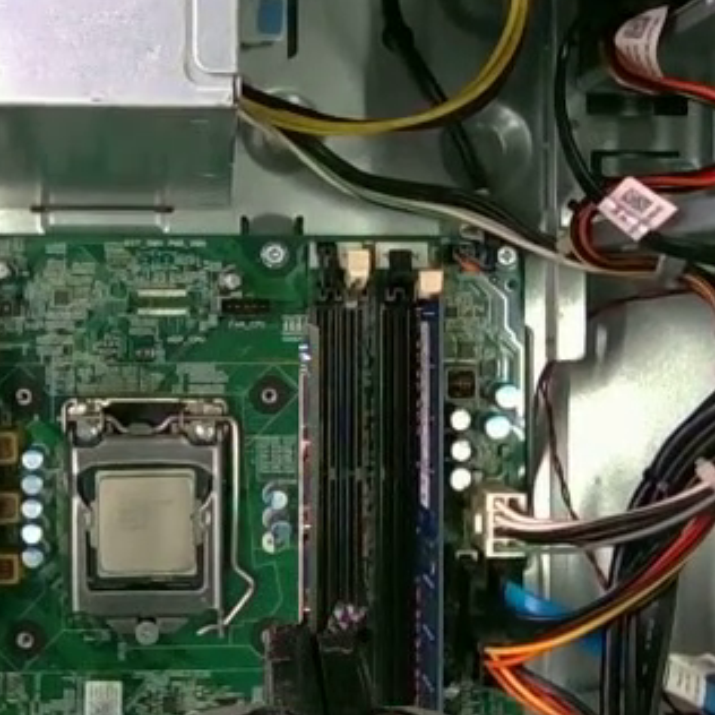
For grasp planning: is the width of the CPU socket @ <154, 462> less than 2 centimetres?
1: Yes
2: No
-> 2
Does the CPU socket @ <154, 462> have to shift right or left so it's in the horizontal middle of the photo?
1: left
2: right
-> 2
